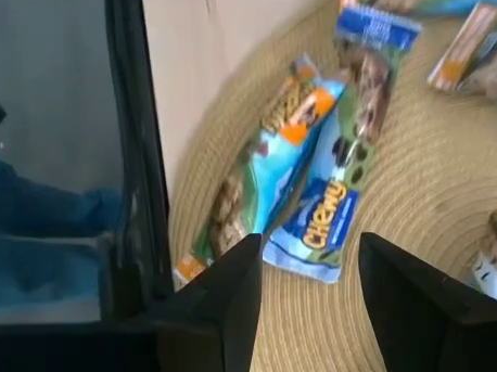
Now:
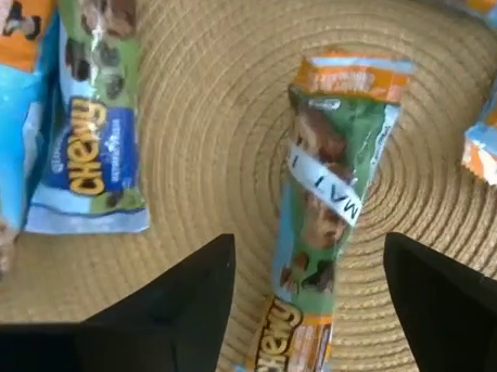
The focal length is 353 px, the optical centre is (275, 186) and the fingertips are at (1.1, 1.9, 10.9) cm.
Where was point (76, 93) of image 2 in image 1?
[333, 175]
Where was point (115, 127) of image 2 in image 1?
[347, 204]
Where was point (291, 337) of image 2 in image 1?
out of view
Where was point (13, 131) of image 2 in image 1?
[273, 184]
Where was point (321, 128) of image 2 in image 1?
out of view
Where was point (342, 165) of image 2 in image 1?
out of view
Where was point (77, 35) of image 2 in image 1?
[346, 135]
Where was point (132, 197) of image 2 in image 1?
[337, 257]
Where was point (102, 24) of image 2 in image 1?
[364, 131]
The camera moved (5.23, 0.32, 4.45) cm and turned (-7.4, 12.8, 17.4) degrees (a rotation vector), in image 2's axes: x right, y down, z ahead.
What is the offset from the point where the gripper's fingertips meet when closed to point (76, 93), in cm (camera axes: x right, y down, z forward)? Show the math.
In image 1: (333, 175)
Lens distortion: small
With the camera's turn undone = (333, 175) rotated by (7.4, -12.8, -17.4) degrees = (242, 125)
Parallax in x = 242 - 76 = 166 px
Pixels from centre = 242 - 275 = -33 px
Depth = (focal length × move right - pixels from centre × move ahead) / parallax = (353 × 5.23 - (-33) × 4.45) / 166 = (1846.19 - (-146.85)) / 166 = 1993.04 / 166 = 12.0 cm
Right of the camera = (x - centre x) × depth / focal length = (76 - 275) × 12.0 / 353 = -6.8 cm
Down from the camera = (y - centre y) × depth / focal length = (93 - 186) × 12.0 / 353 = -3.2 cm
From the fingertips = (right, down, depth) - fingertips = (-6.8, -3.2, 12.0) - (1.1, 1.9, 10.9) = (-7.9, -5.1, 1.1) cm
Would closing now pinch that exact spot? no
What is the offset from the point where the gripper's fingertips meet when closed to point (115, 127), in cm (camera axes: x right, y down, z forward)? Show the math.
In image 1: (347, 204)
Lens distortion: small
With the camera's turn undone = (347, 204) rotated by (7.4, -12.8, -17.4) degrees = (264, 149)
Parallax in x = 264 - 115 = 149 px
Pixels from centre = 264 - 275 = -11 px
Depth = (focal length × move right - pixels from centre × move ahead) / parallax = (353 × 5.23 - (-11) × 4.45) / 149 = (1846.19 - (-48.95)) / 149 = 1895.14 / 149 = 12.7 cm
Right of the camera = (x - centre x) × depth / focal length = (115 - 275) × 12.7 / 353 = -5.8 cm
Down from the camera = (y - centre y) × depth / focal length = (127 - 186) × 12.7 / 353 = -2.1 cm
From the fingertips = (right, down, depth) - fingertips = (-5.8, -2.1, 12.7) - (1.1, 1.9, 10.9) = (-6.9, -4.0, 1.8) cm
Would closing now pinch that exact spot? no
